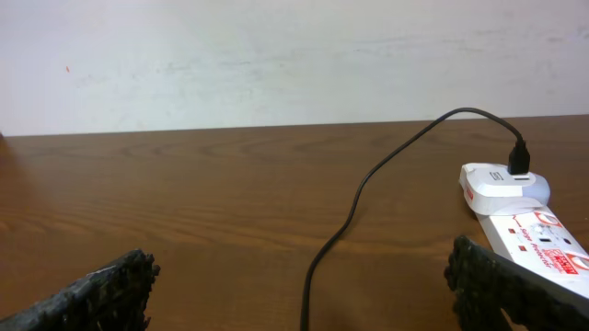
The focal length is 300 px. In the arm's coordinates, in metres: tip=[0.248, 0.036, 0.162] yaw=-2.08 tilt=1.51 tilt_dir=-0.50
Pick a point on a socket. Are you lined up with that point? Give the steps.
Socket: at (529, 221)
Where the gripper would land if lowered vertically: below the image
Offset right in the image ≈ 0.214 m
Offset up in the image ≈ 0.164 m
Image right, in the arm's axes = (cos(yaw), sin(yaw)) = (cos(-2.08), sin(-2.08)) = (-0.487, -0.873)
Image up, in the arm's axes = (-sin(yaw), cos(yaw)) = (0.873, -0.487)
Move = offset right * image right + offset up * image up = 0.214 * (-0.487, -0.873) + 0.164 * (0.873, -0.487) = (0.039, -0.267) m
Goal = tip + move = (0.248, 0.036) + (0.039, -0.267) = (0.287, -0.231) m
Length of the move = sqrt(0.039^2 + (-0.267)^2) = 0.270 m
Lined up (within 0.02 m)? 0.270 >= 0.02, so no
